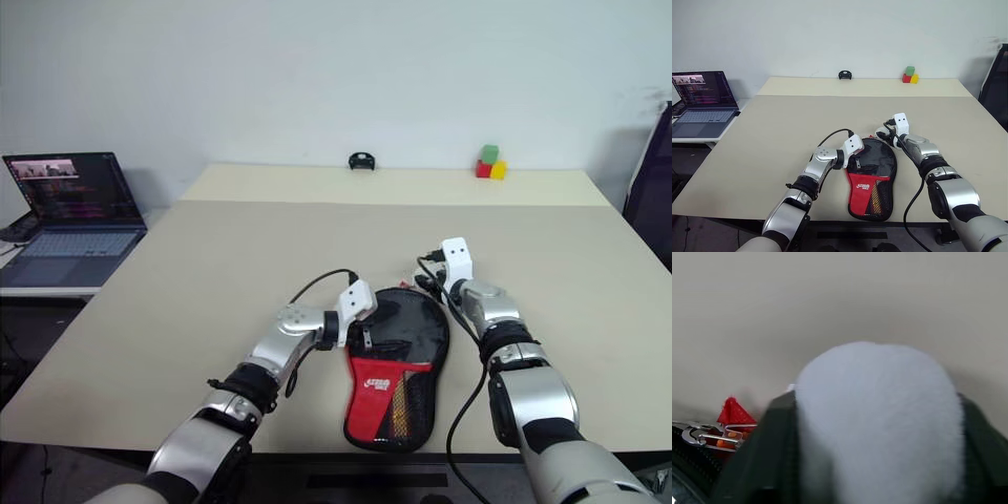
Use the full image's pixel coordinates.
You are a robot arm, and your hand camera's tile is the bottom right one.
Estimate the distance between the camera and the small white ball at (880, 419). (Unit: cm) 6.8 cm.
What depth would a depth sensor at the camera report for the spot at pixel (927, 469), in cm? 6.7 cm.
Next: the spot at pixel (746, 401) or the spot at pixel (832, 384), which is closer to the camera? The spot at pixel (832, 384).
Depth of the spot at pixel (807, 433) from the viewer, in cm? 7.5 cm.
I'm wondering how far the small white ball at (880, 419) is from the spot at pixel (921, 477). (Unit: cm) 1.4 cm.
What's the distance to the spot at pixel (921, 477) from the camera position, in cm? 6.7 cm.
